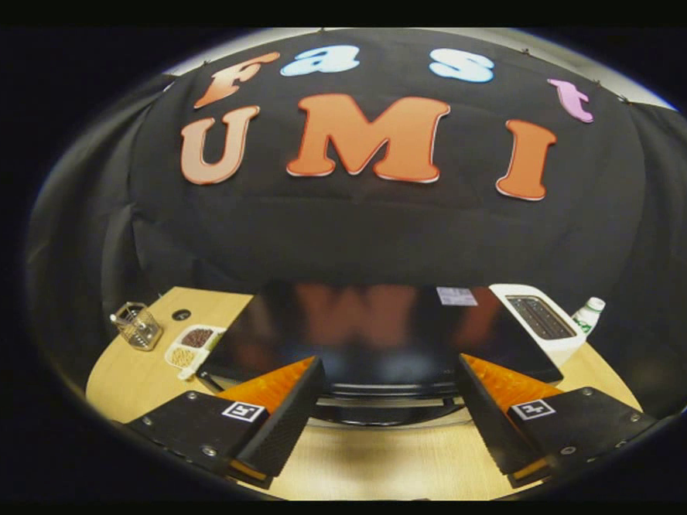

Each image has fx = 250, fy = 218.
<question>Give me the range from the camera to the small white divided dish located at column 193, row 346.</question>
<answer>0.485 m</answer>
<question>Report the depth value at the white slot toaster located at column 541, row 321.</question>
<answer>0.335 m</answer>
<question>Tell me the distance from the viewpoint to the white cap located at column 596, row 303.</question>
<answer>0.311 m</answer>
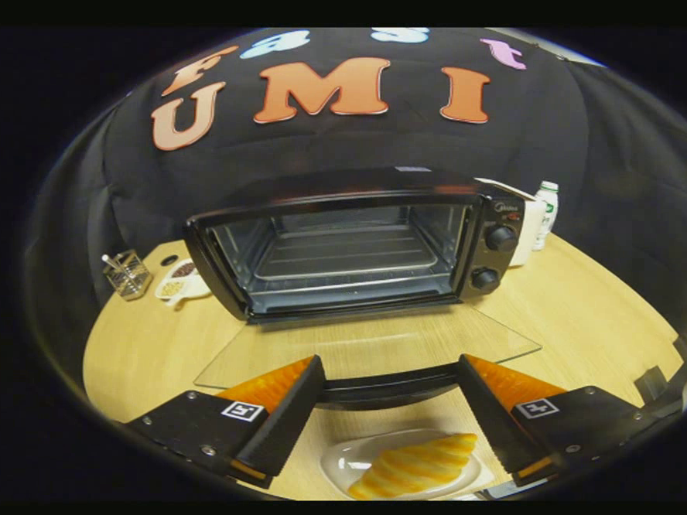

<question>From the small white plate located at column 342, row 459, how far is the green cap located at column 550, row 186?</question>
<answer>0.649 m</answer>
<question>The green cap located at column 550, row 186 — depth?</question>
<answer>0.390 m</answer>
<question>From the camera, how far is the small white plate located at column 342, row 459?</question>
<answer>0.175 m</answer>
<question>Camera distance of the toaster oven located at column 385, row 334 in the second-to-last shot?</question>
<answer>0.268 m</answer>
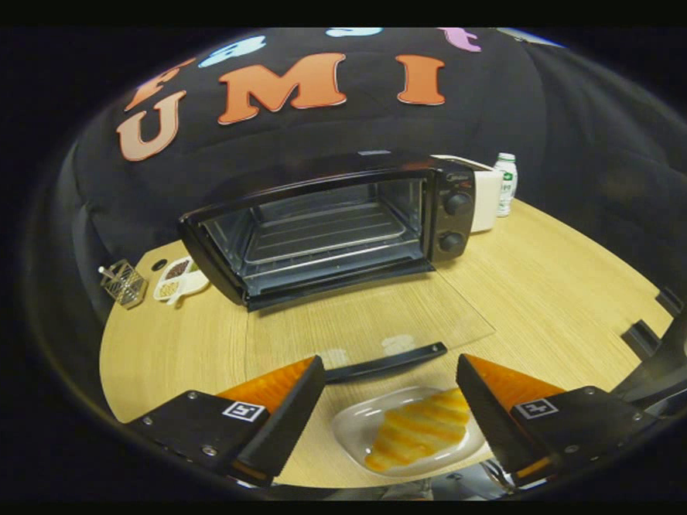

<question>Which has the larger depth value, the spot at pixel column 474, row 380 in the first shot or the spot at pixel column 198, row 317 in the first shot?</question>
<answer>The spot at pixel column 198, row 317 in the first shot</answer>
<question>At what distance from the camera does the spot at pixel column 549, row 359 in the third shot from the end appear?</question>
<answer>0.188 m</answer>
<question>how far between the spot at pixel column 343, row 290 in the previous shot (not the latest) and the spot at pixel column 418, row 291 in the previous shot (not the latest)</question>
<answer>0.099 m</answer>
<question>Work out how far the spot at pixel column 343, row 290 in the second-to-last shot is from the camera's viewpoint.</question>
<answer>0.331 m</answer>
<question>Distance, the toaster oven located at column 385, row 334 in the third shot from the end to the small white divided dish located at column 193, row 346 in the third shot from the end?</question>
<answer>0.481 m</answer>
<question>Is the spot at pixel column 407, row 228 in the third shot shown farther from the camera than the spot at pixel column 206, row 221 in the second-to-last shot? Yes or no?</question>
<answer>Yes</answer>
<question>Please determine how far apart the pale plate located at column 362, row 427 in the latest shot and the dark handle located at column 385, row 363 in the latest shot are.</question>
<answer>0.088 m</answer>
